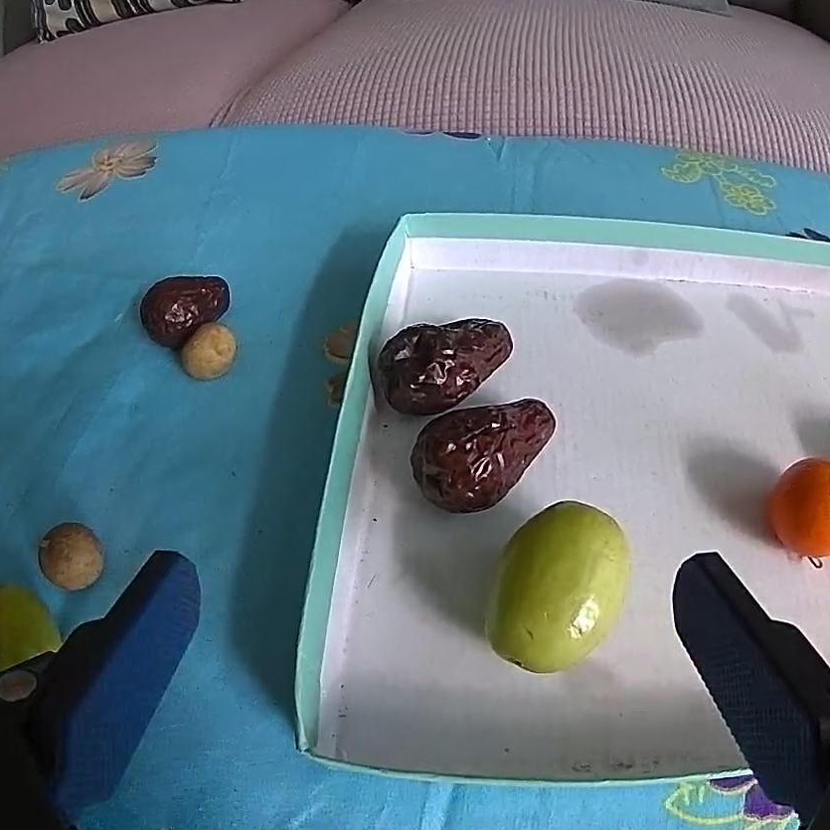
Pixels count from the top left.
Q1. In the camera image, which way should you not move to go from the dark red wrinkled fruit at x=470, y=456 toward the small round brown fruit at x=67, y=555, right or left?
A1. right

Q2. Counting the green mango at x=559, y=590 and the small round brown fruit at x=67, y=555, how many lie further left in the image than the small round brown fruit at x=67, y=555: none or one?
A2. none

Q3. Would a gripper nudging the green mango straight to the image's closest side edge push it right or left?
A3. right

